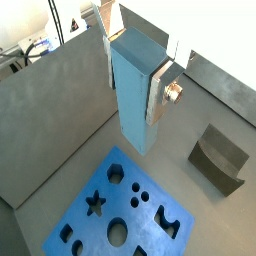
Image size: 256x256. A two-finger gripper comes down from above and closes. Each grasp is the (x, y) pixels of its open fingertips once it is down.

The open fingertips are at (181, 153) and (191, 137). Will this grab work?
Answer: No

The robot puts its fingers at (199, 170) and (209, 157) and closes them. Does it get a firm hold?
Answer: Yes

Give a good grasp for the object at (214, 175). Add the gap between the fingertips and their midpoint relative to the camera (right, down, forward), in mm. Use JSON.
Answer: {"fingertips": [[214, 188], [219, 163]], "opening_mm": 60, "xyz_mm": [234, 88, 394]}

